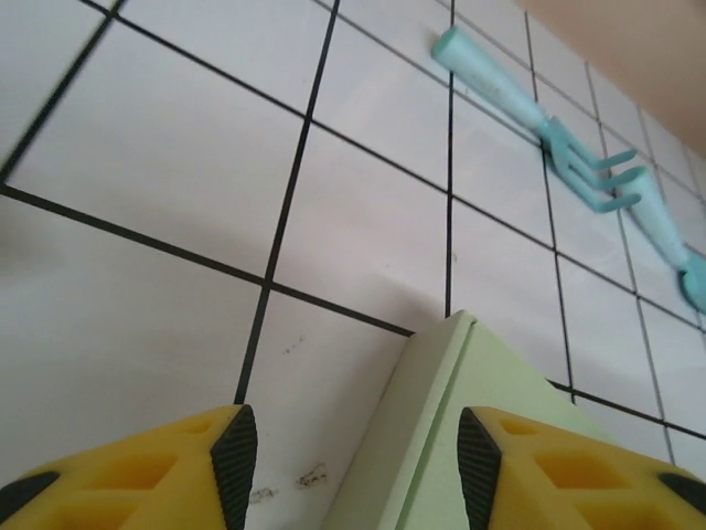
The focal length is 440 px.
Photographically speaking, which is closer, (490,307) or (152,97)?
(152,97)

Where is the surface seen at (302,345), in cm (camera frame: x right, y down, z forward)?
(-2.0, 3.3, 18.3)

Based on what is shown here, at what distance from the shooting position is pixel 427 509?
141mm

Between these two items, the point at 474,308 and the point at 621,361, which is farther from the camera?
the point at 621,361

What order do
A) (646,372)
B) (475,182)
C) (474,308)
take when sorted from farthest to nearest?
(646,372)
(475,182)
(474,308)

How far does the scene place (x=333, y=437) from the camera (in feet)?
0.575

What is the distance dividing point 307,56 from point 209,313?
0.545ft

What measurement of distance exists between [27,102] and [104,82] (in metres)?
0.031

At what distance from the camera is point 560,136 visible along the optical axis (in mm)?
370

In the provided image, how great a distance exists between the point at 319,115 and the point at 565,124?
10.85 inches

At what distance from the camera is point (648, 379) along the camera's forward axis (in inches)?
12.35

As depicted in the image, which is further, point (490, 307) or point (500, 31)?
point (500, 31)

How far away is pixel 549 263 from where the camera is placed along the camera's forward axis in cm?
30.4

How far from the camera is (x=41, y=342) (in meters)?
0.136

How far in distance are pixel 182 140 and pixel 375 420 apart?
0.480 ft

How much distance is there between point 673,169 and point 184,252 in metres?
0.578

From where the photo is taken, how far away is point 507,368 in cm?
18.3

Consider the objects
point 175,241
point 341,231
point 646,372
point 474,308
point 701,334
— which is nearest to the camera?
point 175,241

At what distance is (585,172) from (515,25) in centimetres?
16.9

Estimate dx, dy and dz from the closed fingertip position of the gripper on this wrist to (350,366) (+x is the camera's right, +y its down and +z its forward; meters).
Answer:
(-0.002, 0.009, 0.098)

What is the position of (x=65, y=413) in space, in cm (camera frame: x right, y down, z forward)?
(-8.8, 4.5, 13.3)

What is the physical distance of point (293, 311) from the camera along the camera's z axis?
0.614 ft

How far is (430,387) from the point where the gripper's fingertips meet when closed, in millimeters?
75

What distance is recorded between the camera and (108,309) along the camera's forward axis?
15.0 centimetres

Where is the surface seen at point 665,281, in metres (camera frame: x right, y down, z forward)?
(0.284, 0.012, 0.390)

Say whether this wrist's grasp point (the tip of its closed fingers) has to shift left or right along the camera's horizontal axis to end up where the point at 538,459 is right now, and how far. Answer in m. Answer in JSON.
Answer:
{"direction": "right", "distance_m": 0.028}

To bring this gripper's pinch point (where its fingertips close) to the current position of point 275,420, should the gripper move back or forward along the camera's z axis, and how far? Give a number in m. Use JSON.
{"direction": "forward", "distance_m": 0.072}
